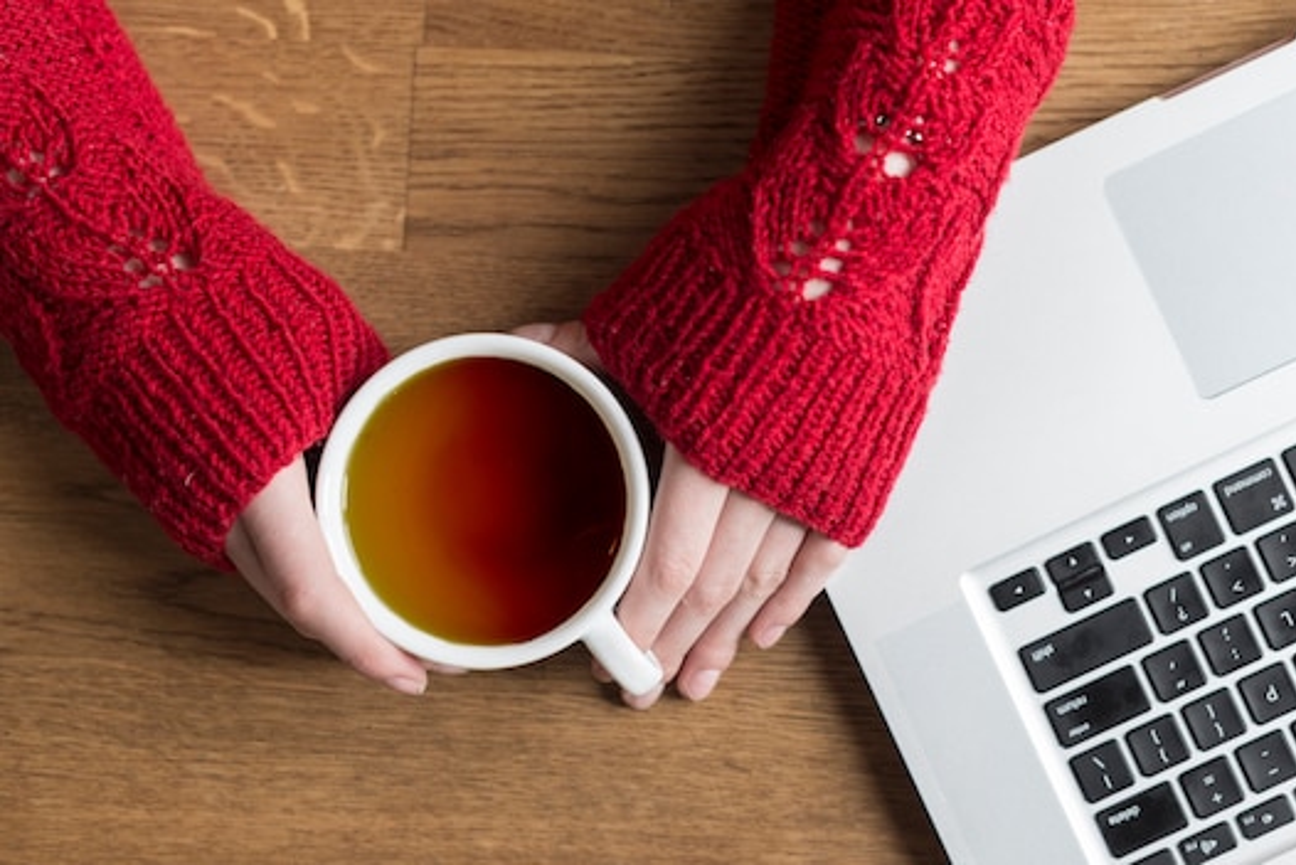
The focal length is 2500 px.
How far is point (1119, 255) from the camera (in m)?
0.782
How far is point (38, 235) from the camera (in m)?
0.748
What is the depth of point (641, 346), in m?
0.751
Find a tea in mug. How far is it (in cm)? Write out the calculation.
Pixel: (484, 501)
Edge pixels: (466, 358), (503, 641)
Apparent size = sqrt((503 - 466)^2 + (641 - 358)^2) = 285 px
Real size ≈ 8.5 cm
Depth = focal length * real size / apparent size = 2500 * 8.5 / 285 = 74.6 cm
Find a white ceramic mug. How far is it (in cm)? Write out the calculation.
Pixel: (622, 560)
Edge pixels: (373, 375), (649, 688)
Apparent size = sqrt((649 - 373)^2 + (688 - 375)^2) = 417 px
Real size ≈ 12.0 cm
Depth = focal length * real size / apparent size = 2500 * 12.0 / 417 = 71.9 cm
